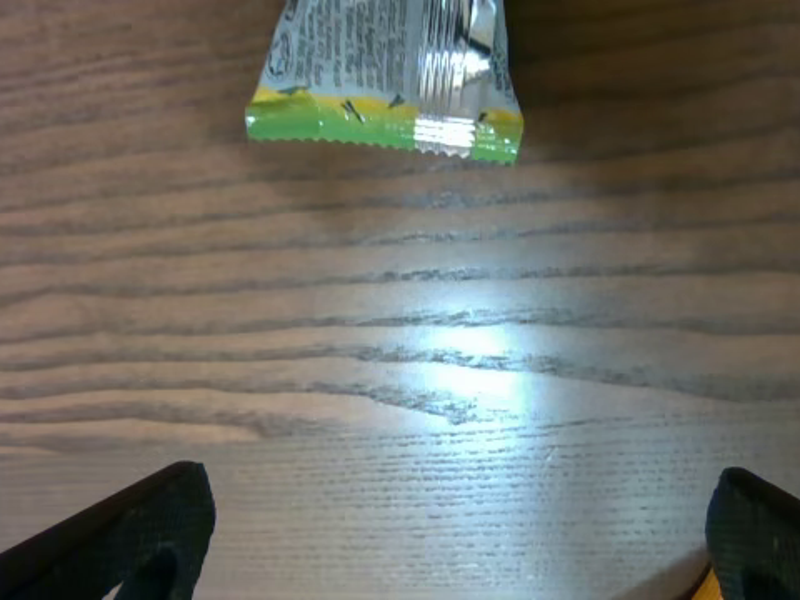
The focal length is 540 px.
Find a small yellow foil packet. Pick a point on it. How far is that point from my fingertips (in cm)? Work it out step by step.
Where the fingertips would meet: at (450, 492), depth ≈ 9.5 cm
Small yellow foil packet: at (387, 75), depth ≈ 10.4 cm
Forward = object depth - fingertip depth = 10.4 - 9.5 = 0.9 cm
Right of the fingertips ≈ -1.2 cm
Down from the fingertips ≈ -7.7 cm
Straight-line distance = sqrt(forward^2 + right^2 + down^2) = sqrt(0.9^2 + (-1.2)^2 + (-7.7)^2) = 7.8 cm
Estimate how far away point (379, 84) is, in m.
0.105
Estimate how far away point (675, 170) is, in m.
0.124
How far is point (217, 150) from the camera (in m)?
0.135
